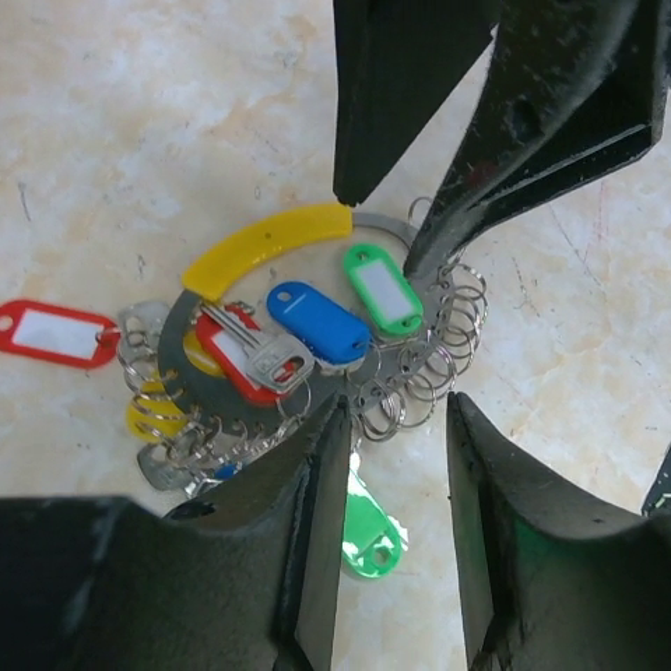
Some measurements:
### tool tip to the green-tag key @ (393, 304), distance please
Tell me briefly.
Around 92 mm, I'd say.

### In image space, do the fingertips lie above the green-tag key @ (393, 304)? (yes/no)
No.

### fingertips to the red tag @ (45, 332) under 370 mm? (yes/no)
yes

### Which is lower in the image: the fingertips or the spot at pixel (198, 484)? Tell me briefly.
In the image, the spot at pixel (198, 484) appears lower than the fingertips.

